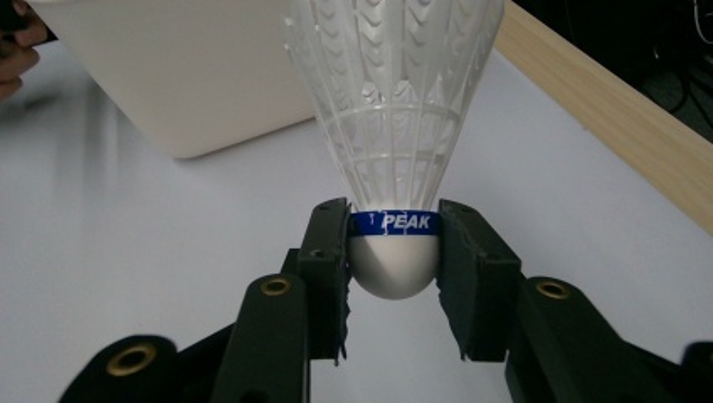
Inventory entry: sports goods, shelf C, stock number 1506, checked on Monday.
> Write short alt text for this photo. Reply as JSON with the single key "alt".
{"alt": "A dark gripper holding a white shuttlecock with a blue band by its rounded base"}
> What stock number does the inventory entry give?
1506
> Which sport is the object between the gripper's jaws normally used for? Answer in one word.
Badminton
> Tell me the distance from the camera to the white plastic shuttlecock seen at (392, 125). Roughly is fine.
8 centimetres
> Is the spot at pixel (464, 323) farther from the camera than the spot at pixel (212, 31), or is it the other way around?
the spot at pixel (212, 31)
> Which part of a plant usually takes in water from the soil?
The roots
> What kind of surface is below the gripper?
A plain, pale surface
